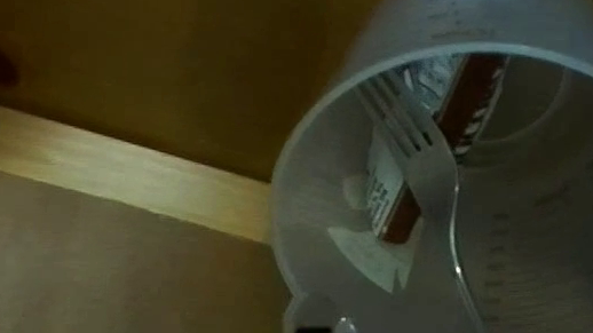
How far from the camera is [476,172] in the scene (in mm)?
361

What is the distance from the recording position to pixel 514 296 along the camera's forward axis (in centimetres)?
31.4

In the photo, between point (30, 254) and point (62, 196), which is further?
point (62, 196)

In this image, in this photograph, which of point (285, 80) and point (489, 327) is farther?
point (285, 80)

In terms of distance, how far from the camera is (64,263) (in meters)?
0.326

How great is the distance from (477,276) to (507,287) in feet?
0.042

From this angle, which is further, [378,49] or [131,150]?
[131,150]

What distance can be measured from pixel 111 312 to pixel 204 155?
4.19 inches

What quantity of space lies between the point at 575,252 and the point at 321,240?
104mm

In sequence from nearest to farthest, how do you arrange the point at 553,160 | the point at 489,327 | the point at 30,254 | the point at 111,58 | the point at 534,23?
the point at 534,23, the point at 489,327, the point at 30,254, the point at 553,160, the point at 111,58

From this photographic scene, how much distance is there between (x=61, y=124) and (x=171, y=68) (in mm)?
58

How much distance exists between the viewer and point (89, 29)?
0.372 meters

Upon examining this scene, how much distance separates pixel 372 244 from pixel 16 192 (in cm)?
14.5

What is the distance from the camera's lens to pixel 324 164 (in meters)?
0.282

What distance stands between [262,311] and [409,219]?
6.9 cm

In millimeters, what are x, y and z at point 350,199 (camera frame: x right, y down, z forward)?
(20, 12, 304)

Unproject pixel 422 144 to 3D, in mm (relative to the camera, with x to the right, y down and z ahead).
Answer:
(45, -8, 295)

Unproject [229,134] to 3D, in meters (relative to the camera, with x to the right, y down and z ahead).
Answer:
(-0.029, -0.014, 0.389)

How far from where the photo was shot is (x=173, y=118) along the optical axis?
389mm

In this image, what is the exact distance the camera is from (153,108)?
0.388 meters

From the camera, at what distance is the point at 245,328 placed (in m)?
0.320

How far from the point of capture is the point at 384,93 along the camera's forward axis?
0.289 metres

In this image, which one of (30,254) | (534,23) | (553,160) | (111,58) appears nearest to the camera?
(534,23)
